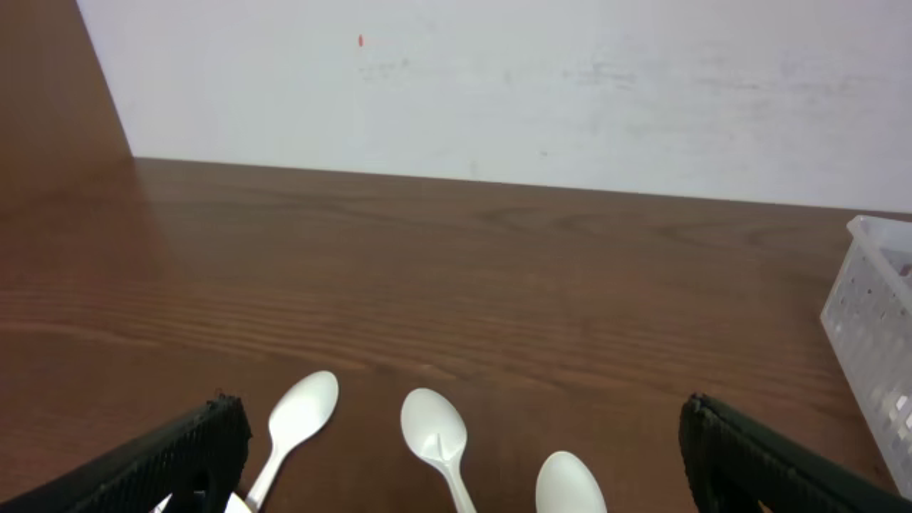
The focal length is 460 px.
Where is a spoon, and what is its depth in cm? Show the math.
Location: (435, 433)
Edges: (428, 463), (466, 433)
Apparent size = sqrt((466 - 428)^2 + (463 - 433)^2) = 48 px
Actual size: about 2.9 cm
Depth = focal length * actual size / apparent size = 460 * 2.9 / 48 = 27.8 cm
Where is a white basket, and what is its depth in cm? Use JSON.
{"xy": [865, 315], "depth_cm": 31.7}
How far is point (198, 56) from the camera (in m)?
0.572
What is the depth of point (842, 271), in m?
0.361
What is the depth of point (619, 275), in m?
0.437
